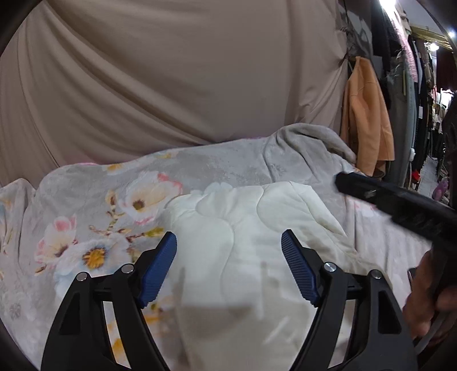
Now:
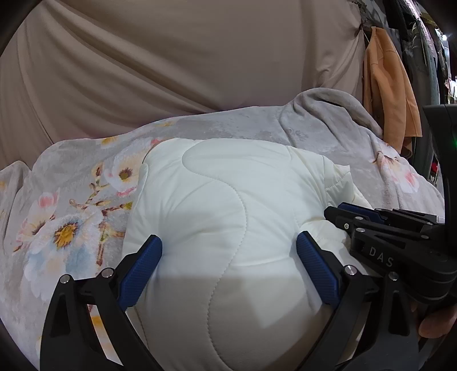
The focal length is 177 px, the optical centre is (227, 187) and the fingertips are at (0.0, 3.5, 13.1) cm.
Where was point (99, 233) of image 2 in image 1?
[129, 256]
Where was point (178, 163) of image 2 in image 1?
[193, 211]
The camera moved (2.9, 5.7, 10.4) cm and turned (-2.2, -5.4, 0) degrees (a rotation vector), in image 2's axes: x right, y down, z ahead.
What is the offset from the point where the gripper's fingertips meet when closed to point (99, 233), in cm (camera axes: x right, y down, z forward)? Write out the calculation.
In image 1: (129, 256)
Lens distortion: too large to triangulate
Depth ≈ 21.2 cm
Right of the camera ≈ -19.6 cm
Down from the camera ≈ 7.1 cm
Offset = (right, down, depth) − fingertips = (-19.6, 7.1, 21.2) − (0.0, 3.5, 13.1) = (-19.6, 3.6, 8.1) cm
Would the fingertips close on that exact spot? no
